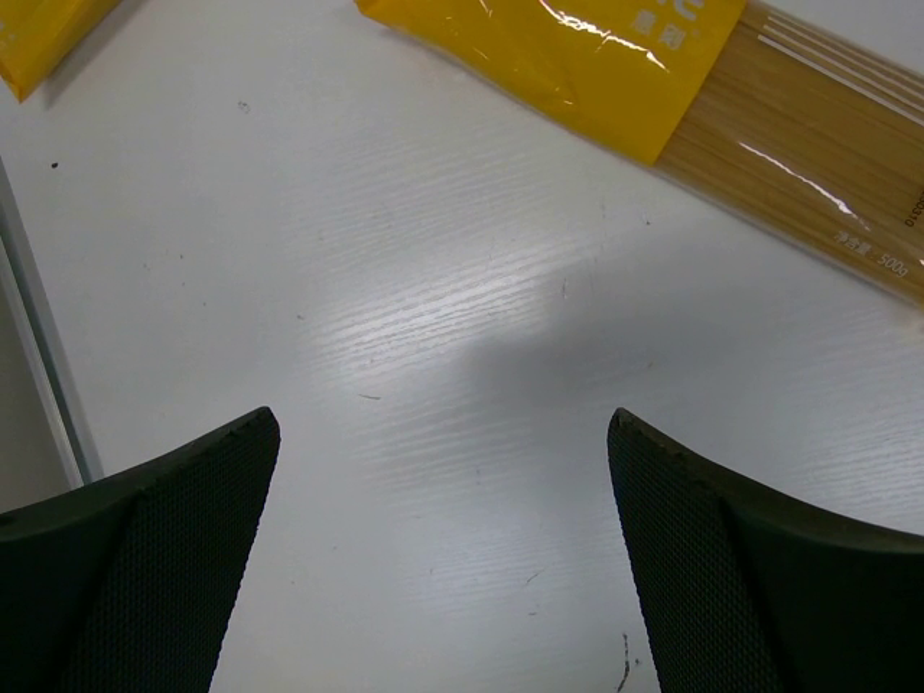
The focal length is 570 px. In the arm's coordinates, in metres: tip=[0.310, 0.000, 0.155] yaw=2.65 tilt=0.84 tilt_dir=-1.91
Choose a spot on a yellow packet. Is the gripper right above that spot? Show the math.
Yellow packet: at (39, 29)
Going straight down, the gripper lands at: (497, 370)
Error right in the image: about -0.237 m
Error up in the image: about 0.174 m
Image right, in the arm's axes = (cos(yaw), sin(yaw)) = (cos(2.65), sin(2.65)) = (-0.882, 0.472)
Image up, in the arm's axes = (-sin(yaw), cos(yaw)) = (-0.472, -0.882)
Move = error right * image right + error up * image up = -0.237 * (-0.882, 0.472) + 0.174 * (-0.472, -0.882) = (0.127, -0.265) m
Goal = tip + move = (0.310, 0.000) + (0.127, -0.265) = (0.437, -0.265) m
Distance to move = sqrt(0.127^2 + (-0.265)^2) = 0.294 m
Lined up (within 0.02 m)? 0.294 >= 0.02, so no
